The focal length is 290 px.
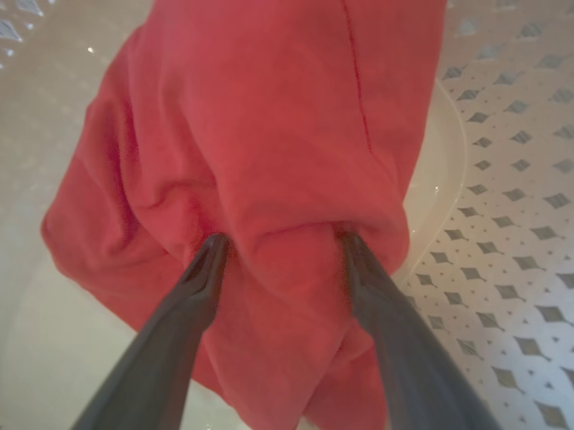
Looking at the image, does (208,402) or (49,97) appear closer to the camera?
(49,97)

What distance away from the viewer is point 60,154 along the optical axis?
11.9 cm

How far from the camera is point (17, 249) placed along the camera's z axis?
12.3 centimetres

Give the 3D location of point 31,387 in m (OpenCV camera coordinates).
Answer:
(-0.120, 0.081, 0.135)

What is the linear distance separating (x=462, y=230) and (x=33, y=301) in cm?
18.8

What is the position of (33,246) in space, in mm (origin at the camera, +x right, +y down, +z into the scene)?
(-108, 13, 124)

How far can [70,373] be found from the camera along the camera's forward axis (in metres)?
0.136

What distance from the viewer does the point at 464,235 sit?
0.120 metres

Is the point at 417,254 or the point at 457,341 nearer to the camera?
the point at 457,341

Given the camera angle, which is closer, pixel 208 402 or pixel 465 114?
pixel 465 114

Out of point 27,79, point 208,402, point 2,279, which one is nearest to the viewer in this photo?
point 27,79

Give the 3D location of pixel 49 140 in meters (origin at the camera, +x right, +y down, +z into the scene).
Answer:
(-0.096, -0.030, 0.116)

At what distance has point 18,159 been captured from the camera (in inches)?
4.51

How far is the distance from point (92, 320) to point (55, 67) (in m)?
0.107

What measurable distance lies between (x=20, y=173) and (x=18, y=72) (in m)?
0.040

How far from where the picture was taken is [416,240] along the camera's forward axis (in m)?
0.138

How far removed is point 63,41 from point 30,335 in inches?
4.95

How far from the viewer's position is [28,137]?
11.3cm

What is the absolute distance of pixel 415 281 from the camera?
0.136 metres

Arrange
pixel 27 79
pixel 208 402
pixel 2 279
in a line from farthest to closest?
pixel 208 402
pixel 2 279
pixel 27 79

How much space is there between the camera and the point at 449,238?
0.411ft

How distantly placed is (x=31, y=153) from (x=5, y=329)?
0.265 feet
